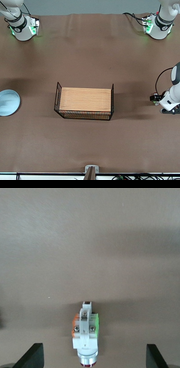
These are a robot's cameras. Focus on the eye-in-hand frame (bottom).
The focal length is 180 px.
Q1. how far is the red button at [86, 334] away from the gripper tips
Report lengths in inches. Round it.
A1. 2

